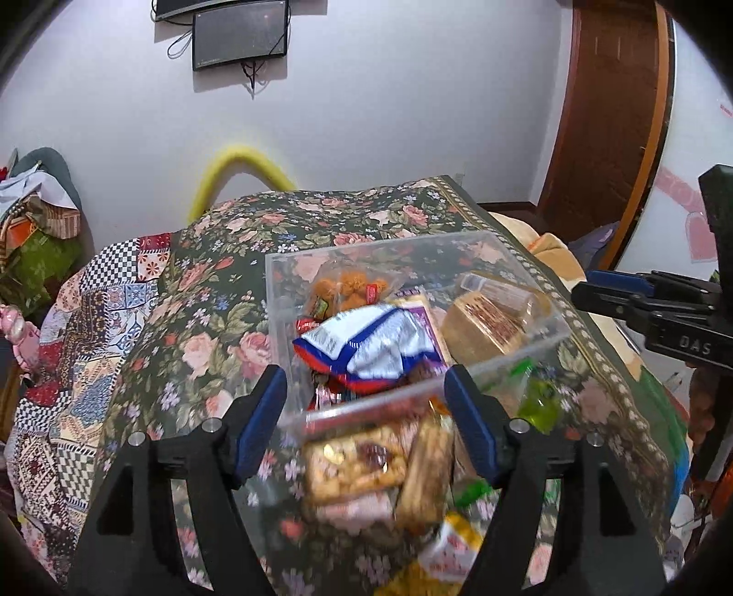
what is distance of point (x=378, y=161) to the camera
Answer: 1374 mm
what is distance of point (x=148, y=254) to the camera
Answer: 600 mm
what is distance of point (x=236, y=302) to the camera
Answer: 302 mm
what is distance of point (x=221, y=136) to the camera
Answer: 985 mm
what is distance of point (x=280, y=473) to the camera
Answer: 191 mm
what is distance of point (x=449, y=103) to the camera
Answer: 1244 mm
